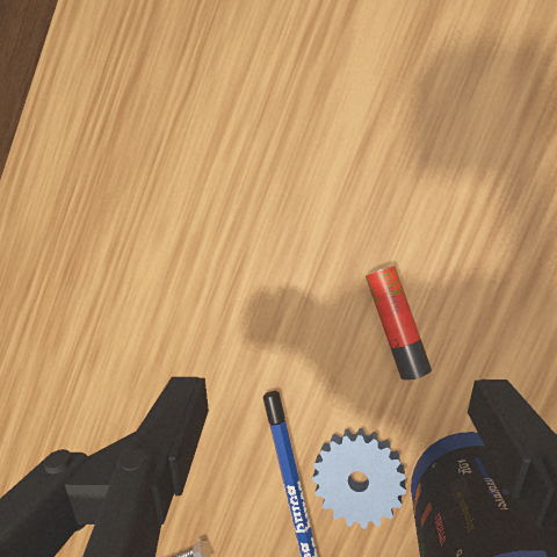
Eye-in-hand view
Estimate how far the gear seen at column 353, row 492 sits to the left or right of the gripper tips. (Unit: cm) Positive means right.
1.3
The battery seen at column 398, row 324 closer than 3 cm to the fingertips?
No.
quick check: the pencil seen at column 289, row 474 left or right of the tool tip
left
is the point at column 13, row 340 left of the jaws
Yes.
how far to strafe and how far to raise or lower to aim at the point at column 475, row 152
(Unit: cm) Positive means right and up.
6.8, 5.3
wrist view, fingers at the gear seen at column 353, row 492, up or down?
down
Question for the scene: gripper goes 9 cm ahead in its facing direction — is the gear seen at column 353, row 492 still beyond it?
No.
In the wrist camera, up or down from the end effector centerline, how far is the pencil seen at column 289, row 474? (Unit: cm) Positive means up.
-8.9
